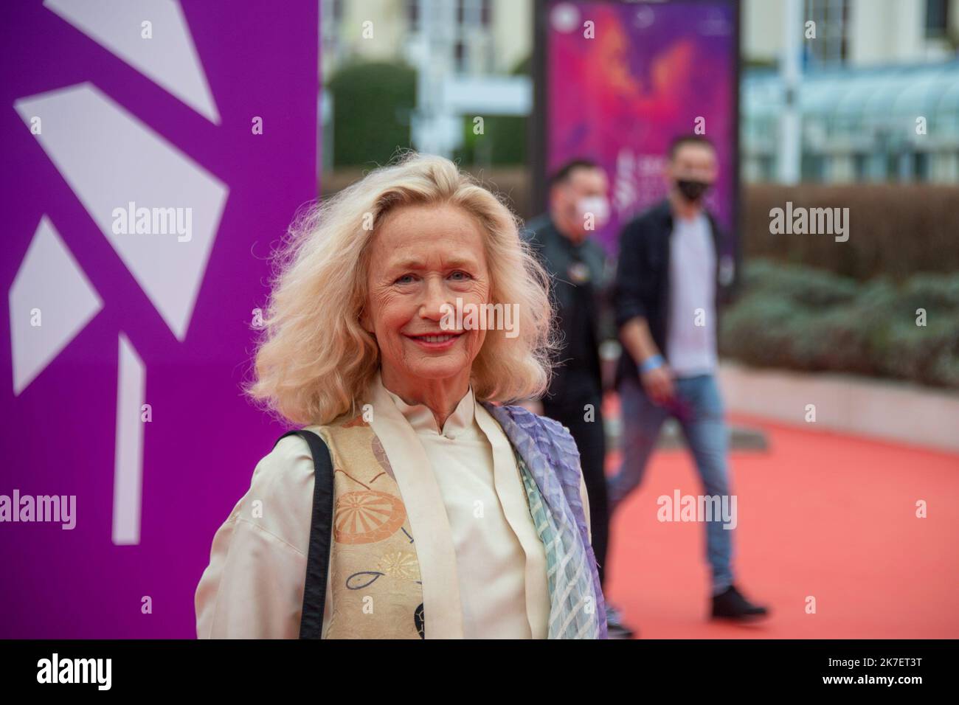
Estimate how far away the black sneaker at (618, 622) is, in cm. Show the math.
Edge pixels: (609, 604), (609, 638)
True size across the view ~ 13.8 cm
Size in pixels = 638 - 604 = 34 px
Focal length ~ 1370 px
Depth = focal length * true size / size in pixels = 1370 * 13.8 / 34 = 556.1 cm
